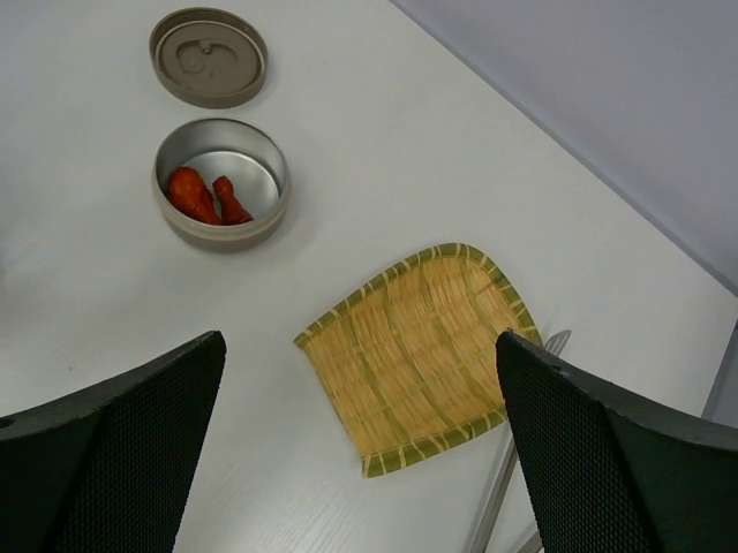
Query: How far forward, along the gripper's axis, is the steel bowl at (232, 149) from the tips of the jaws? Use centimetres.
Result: 29.1 cm
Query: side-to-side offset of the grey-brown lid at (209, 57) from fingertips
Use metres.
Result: left: 0.162 m
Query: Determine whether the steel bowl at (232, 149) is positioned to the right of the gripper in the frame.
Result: no
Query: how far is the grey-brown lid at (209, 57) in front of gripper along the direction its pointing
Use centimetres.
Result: 40.2 cm
